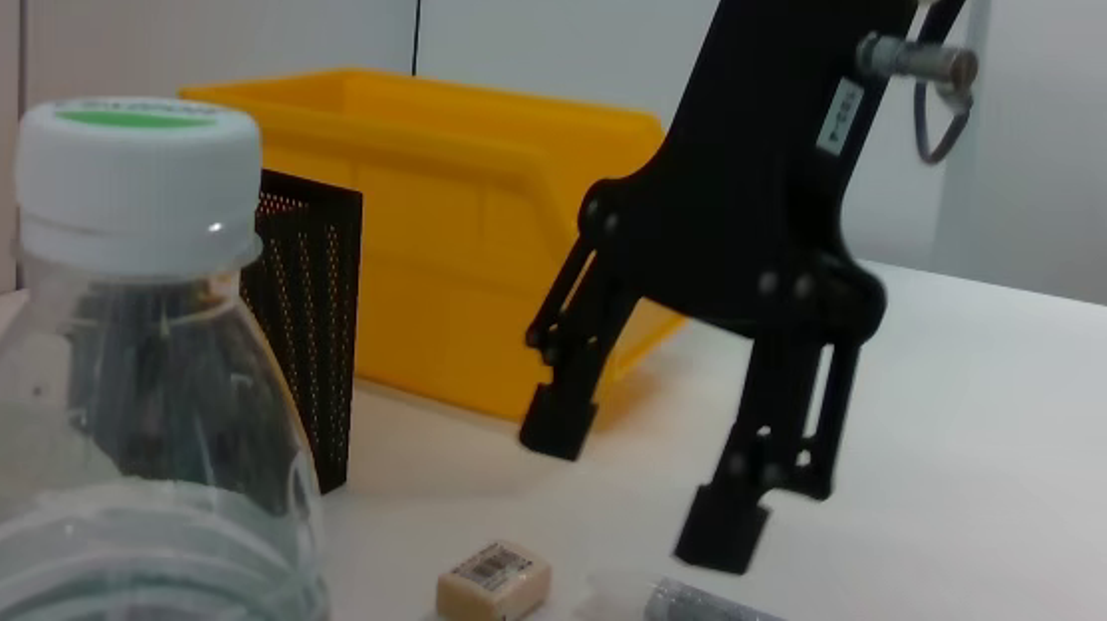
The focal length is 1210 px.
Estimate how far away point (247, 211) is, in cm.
16.4
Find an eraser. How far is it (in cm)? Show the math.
Pixel: (492, 582)
Endpoints: (439, 581), (550, 581)
Size in pixels = 550 - 439 = 111 px
Physical size ≈ 3.6 cm
Depth = focal length × physical size / size in pixels = 1210 × 3.6 / 111 = 39.2 cm
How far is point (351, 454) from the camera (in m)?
0.473
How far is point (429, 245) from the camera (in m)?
0.511
